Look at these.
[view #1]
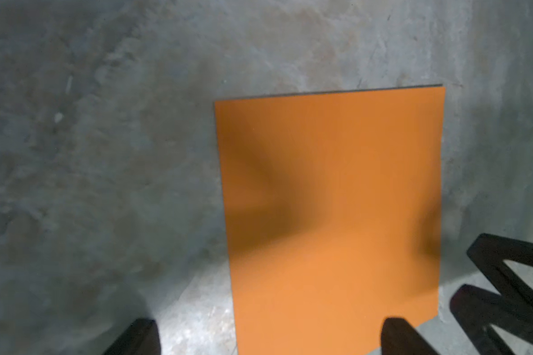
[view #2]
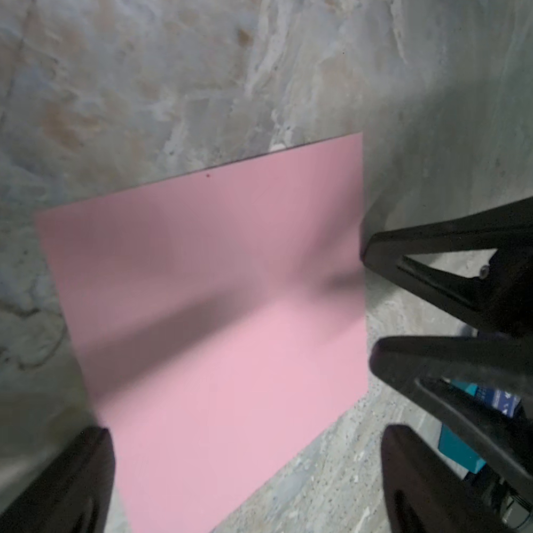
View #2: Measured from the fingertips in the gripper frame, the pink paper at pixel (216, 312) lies 0.9 cm left, 1.6 cm up and 3.1 cm forward.
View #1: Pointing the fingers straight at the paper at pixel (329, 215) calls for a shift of 2.6 cm right and 1.0 cm up.
